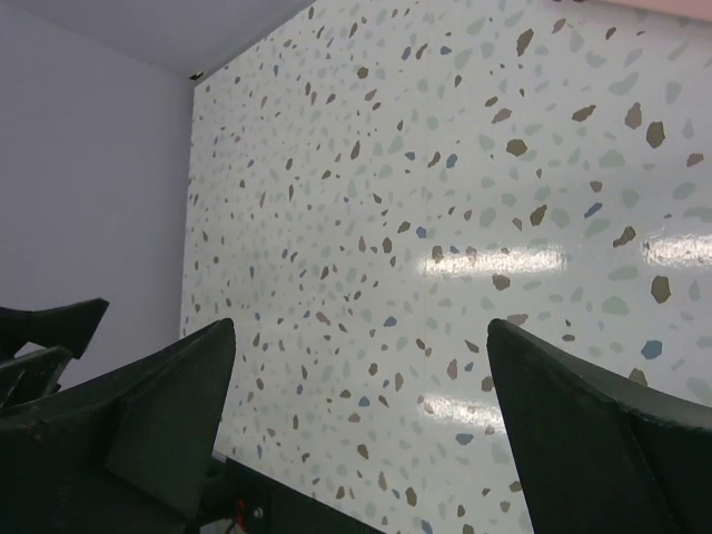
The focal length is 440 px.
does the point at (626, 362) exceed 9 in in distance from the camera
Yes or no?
Yes.
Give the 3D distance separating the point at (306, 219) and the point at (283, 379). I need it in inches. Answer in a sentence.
The distance from the point at (306, 219) to the point at (283, 379) is 9.1 in.
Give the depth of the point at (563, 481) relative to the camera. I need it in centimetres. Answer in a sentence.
From the viewpoint of this photo, the point at (563, 481) is 9.4 cm away.
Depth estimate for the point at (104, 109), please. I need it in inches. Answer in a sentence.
The depth of the point at (104, 109) is 32.7 in.
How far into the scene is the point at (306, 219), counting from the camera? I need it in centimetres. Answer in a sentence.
In this image, the depth of the point at (306, 219) is roughly 61.9 cm.
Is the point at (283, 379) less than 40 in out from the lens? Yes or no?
Yes.
